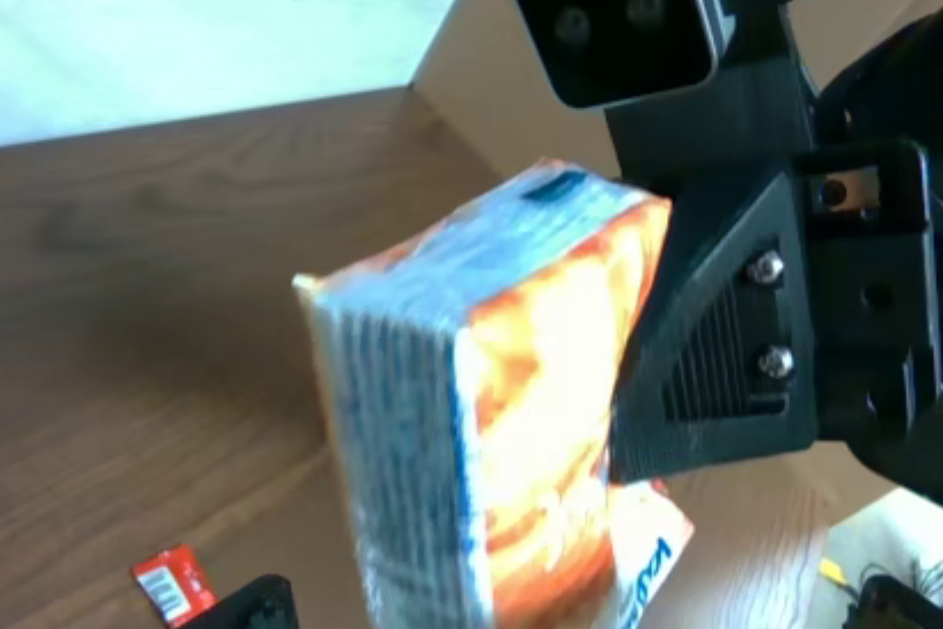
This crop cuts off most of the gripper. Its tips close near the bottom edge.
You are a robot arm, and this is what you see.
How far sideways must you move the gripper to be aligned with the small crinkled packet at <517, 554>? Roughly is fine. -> 6 mm to the left
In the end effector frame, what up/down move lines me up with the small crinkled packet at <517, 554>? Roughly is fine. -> 11 mm up
